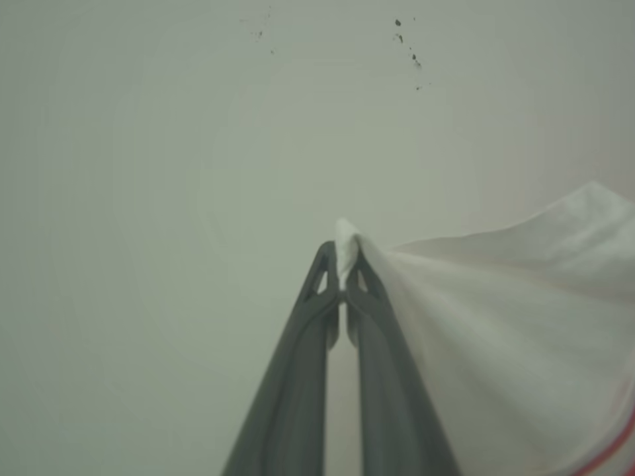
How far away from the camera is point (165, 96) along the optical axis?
0.251 m

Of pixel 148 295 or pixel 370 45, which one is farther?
pixel 148 295

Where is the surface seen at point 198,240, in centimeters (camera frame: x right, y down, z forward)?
(-8.3, 0.2, 23.9)

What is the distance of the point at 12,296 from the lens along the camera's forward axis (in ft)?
0.886

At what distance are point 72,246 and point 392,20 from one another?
0.290 meters

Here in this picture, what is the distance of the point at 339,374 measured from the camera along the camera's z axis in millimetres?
235

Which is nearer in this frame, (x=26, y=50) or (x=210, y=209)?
(x=210, y=209)

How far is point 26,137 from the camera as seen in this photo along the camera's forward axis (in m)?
0.307

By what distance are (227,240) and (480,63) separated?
8.32 inches

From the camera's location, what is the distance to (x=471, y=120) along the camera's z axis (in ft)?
0.665

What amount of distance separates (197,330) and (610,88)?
326 millimetres

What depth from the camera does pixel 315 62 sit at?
8.86 inches

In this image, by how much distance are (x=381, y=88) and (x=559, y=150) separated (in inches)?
4.90

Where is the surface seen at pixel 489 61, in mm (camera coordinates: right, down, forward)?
(115, -119, 200)

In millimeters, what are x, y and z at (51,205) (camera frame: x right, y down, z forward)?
(-207, -26, 270)

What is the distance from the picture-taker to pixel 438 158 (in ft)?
0.679

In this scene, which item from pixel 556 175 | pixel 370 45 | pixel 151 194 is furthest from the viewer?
pixel 151 194

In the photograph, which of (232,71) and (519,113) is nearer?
(519,113)

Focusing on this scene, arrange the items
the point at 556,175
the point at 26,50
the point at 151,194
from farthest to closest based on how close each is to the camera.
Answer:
the point at 26,50
the point at 151,194
the point at 556,175

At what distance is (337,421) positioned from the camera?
224 mm

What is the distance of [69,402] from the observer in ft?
0.853

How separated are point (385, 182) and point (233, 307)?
13.6 centimetres

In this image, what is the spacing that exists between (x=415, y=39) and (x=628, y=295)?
0.700 feet
